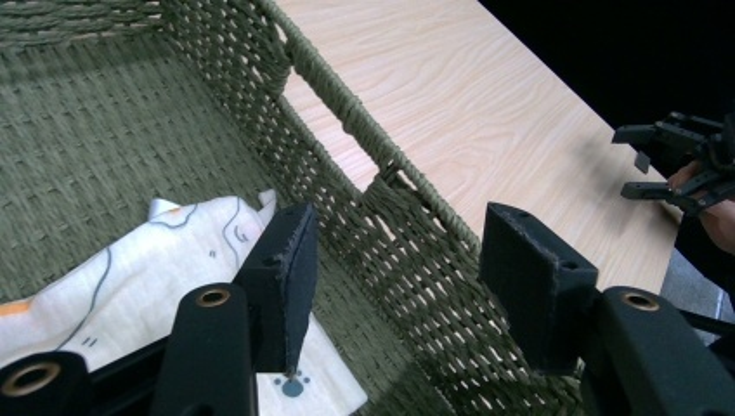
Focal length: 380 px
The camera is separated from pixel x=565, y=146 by 48.7cm.
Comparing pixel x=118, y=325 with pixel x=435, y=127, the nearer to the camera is pixel x=118, y=325.
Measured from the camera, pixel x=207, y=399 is 4.7cm away.
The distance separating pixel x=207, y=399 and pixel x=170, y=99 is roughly 28.6cm.
